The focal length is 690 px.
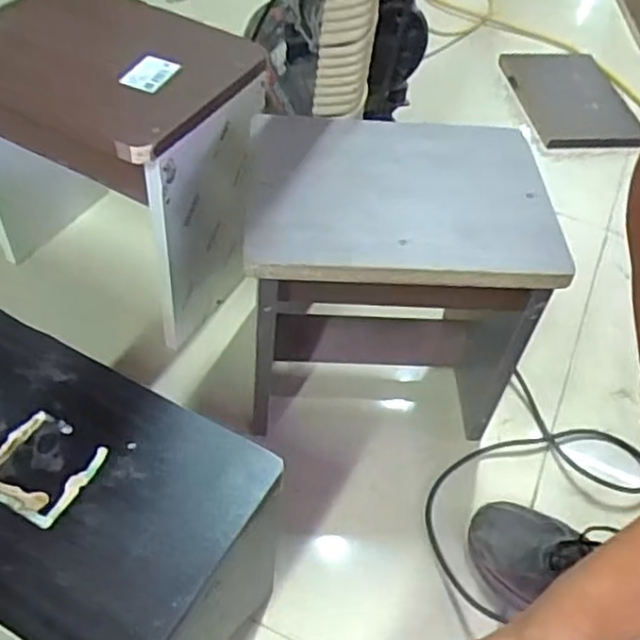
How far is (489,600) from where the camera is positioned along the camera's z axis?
0.710m

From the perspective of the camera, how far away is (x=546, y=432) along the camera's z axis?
0.840 metres

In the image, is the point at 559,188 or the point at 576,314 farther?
the point at 559,188

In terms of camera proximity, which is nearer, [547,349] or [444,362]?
[444,362]

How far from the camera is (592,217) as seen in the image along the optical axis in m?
1.155

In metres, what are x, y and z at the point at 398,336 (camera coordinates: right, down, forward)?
(0.100, 0.021, 0.868)

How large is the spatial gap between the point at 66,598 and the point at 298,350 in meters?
0.467

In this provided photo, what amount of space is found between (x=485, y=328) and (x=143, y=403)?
1.595ft

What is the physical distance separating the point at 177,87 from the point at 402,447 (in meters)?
0.491

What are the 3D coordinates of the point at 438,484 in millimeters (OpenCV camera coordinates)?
(139, 194, 801)

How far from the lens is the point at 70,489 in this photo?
472 millimetres

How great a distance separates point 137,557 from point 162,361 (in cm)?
47.3

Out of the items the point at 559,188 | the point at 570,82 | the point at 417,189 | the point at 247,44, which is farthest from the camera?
the point at 570,82

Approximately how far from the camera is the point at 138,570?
43.9 centimetres

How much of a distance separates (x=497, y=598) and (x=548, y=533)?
87mm

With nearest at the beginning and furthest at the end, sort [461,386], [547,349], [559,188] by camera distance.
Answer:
[461,386]
[547,349]
[559,188]

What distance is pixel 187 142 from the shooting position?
704 millimetres

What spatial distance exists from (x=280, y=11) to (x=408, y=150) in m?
0.596

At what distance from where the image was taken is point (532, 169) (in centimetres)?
71.2

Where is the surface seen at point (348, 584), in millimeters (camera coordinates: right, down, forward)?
(30, 281, 716)

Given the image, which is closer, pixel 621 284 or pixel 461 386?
pixel 461 386

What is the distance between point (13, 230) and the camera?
956 mm

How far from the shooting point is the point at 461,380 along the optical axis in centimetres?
85.7
